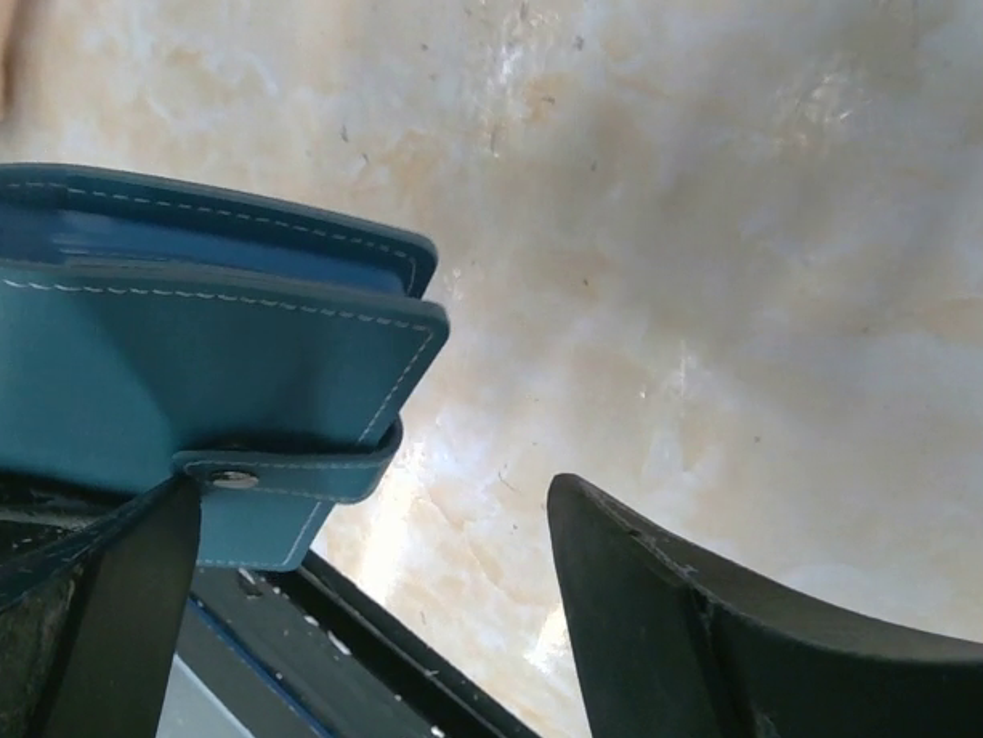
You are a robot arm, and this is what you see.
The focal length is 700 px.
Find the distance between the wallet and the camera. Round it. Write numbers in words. Ten centimetres.
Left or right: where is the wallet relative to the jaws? Left.
